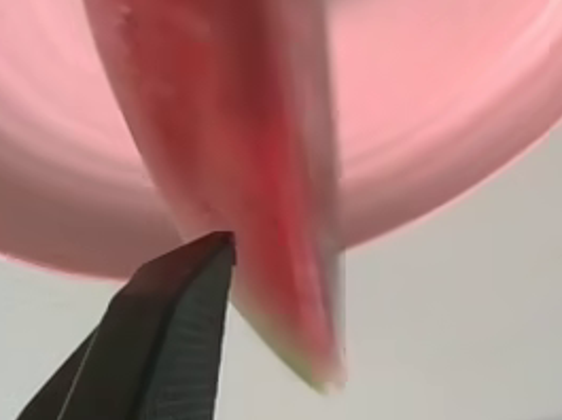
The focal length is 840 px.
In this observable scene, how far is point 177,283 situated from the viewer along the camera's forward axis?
0.342ft

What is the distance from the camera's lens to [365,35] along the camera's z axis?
8.20 inches

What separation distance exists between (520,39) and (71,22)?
114mm

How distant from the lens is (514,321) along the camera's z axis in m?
0.375

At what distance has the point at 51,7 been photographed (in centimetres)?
17.9

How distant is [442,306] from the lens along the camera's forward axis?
34.2 centimetres

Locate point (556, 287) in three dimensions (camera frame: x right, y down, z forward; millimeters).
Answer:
(122, 34, 358)

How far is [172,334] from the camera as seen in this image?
98mm

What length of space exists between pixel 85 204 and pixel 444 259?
14.2 cm

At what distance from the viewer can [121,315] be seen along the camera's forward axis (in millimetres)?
98

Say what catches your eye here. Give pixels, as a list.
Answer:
- watermelon wedge [213,22]

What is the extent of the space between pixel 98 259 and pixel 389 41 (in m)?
0.095

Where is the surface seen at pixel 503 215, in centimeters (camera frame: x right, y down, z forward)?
(8.0, 0.2, 29.4)

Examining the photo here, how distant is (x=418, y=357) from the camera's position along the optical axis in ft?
1.230
